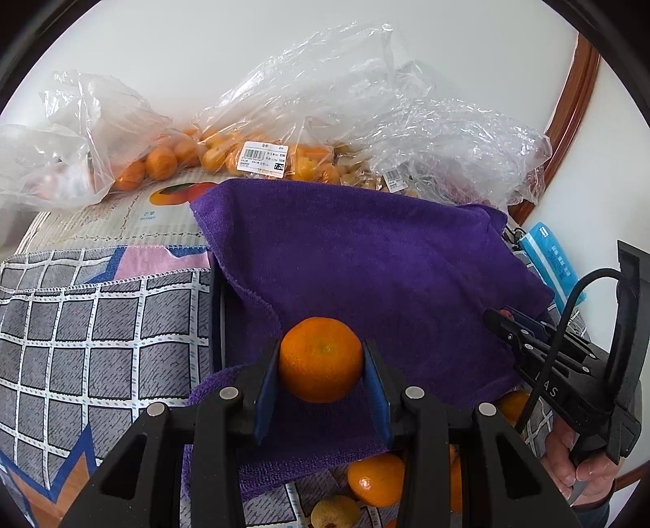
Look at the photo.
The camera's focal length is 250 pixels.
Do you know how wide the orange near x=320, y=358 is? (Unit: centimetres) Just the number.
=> 3.6
